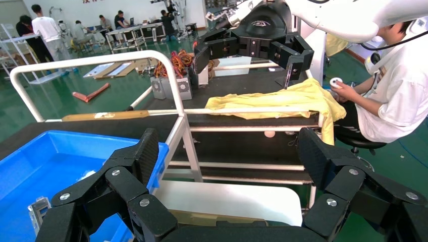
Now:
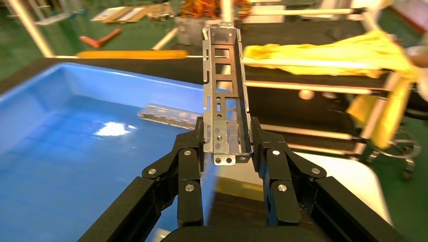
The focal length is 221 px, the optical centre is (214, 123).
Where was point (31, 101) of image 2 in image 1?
[23, 160]
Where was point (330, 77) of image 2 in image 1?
[274, 120]
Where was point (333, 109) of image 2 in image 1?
[293, 144]
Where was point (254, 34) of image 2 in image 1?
[217, 86]
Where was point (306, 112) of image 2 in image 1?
[269, 148]
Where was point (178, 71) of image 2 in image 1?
[139, 128]
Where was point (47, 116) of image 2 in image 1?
[35, 170]
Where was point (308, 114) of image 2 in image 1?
[271, 150]
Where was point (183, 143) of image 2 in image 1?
moved
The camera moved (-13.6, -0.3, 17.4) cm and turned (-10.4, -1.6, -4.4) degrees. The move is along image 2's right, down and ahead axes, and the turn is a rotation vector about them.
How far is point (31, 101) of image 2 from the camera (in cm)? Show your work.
In image 1: (23, 160)
Lens distortion: small
Without the rotation = (23, 160) rotated by (10.4, 1.6, 4.4) degrees = (34, 105)
Disparity in y = 105 - 101 = 4 px, too small to triangulate
Estimated depth ≈ 37.2 cm
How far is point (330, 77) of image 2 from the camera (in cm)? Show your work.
In image 1: (274, 120)
Lens distortion: small
Without the rotation = (274, 120) rotated by (10.4, 1.6, 4.4) degrees = (283, 84)
Disparity in x = 283 - 330 = -47 px
Pixels from centre = 283 - 214 = 69 px
Depth = (focal length × move right - pixels from centre × move ahead) / disparity = (221 × (-13.6) - 69 × 17.4) / (-47) = (-3005.6 - 1200.6) / (-47) = -4206.2 / (-47) = 89.5 cm
